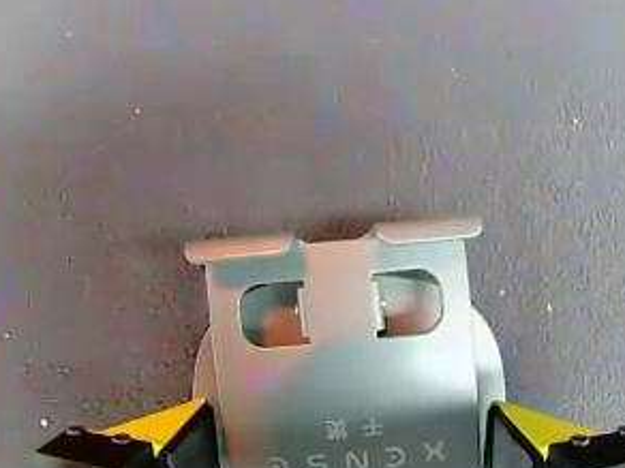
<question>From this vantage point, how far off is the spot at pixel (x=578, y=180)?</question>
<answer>Roughly 4.5 in.</answer>
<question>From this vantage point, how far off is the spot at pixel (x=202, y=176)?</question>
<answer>Roughly 4.7 in.</answer>
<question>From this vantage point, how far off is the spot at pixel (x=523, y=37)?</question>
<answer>Roughly 4.7 in.</answer>
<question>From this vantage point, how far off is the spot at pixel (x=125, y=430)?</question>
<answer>Roughly 3.4 in.</answer>
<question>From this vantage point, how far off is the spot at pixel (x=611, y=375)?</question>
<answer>Roughly 4.2 in.</answer>
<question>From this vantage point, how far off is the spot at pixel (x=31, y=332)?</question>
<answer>Roughly 4.7 in.</answer>
